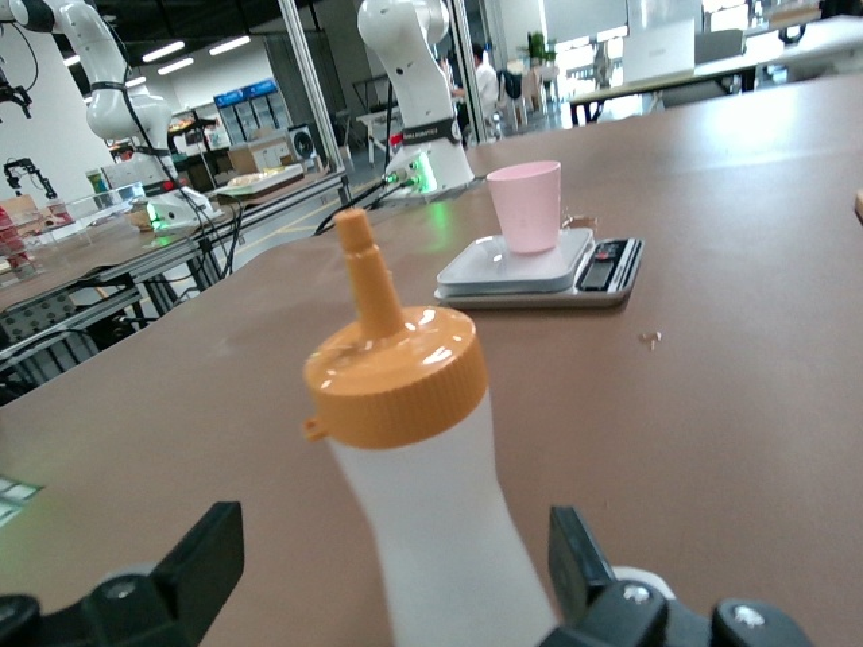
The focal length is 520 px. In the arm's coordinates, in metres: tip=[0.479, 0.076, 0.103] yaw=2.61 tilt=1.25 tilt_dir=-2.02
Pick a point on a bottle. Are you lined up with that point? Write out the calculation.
Bottle: pixel (432, 487)
Spot straight below the gripper: (400, 515)
Error right in the image ≈ 0.011 m
Error up in the image ≈ 0.004 m
Image right, in the arm's axes = (cos(yaw), sin(yaw)) = (cos(2.61), sin(2.61)) = (-0.862, 0.507)
Image up, in the arm's axes = (-sin(yaw), cos(yaw)) = (-0.507, -0.862)
Move = error right · image right + error up · image up = 0.011 · (-0.862, 0.507) + 0.004 · (-0.507, -0.862) = (-0.012, 0.002) m
Goal = tip + move = (0.479, 0.076) + (-0.012, 0.002) = (0.467, 0.078) m
Distance to move = √((-0.012)² + 0.002²) = 0.012 m
Lined up (within 0.02 m)? 0.012 < 0.02, so yes
